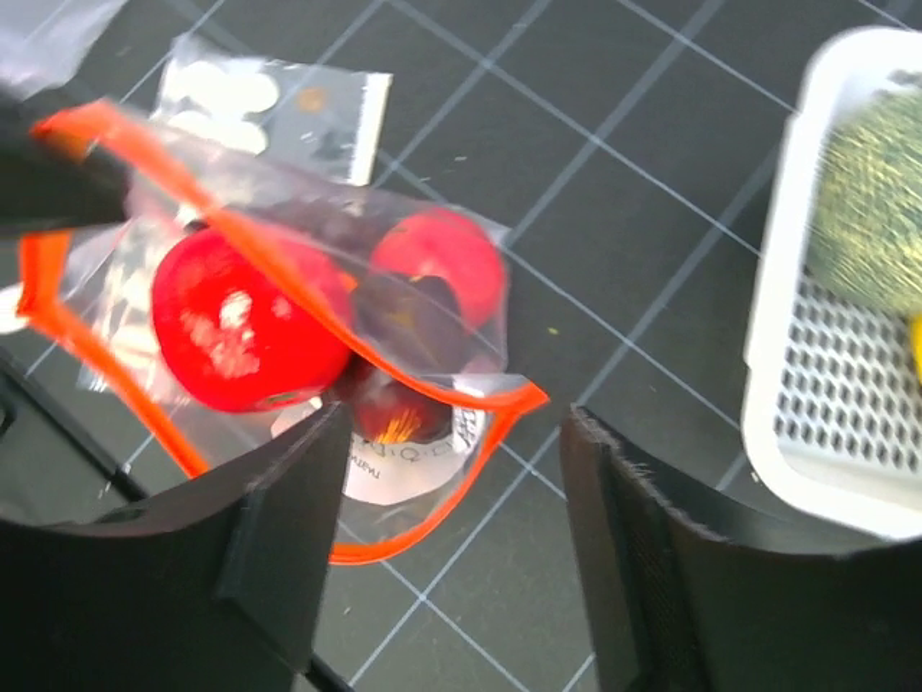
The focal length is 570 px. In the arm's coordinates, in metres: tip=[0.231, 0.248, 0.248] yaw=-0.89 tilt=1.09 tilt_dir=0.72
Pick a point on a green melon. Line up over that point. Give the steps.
Green melon: at (866, 238)
Going straight down, the gripper lands at: (481, 447)
Gap right in the image ≈ 0.200 m
Gap up in the image ≈ 0.102 m
Image right, in the arm's axes = (cos(yaw), sin(yaw)) = (cos(-0.89), sin(-0.89)) = (0.629, -0.777)
Image up, in the arm's axes = (-sin(yaw), cos(yaw)) = (0.777, 0.629)
Move = gap right · image right + gap up · image up = 0.200 · (0.629, -0.777) + 0.102 · (0.777, 0.629) = (0.205, -0.091) m
Target = tip + move = (0.231, 0.248) + (0.205, -0.091) = (0.436, 0.157) m
Length of the move = √(0.205² + (-0.091)²) = 0.224 m
Already lined up (within 0.02 m)? 0.224 ≥ 0.02, so no
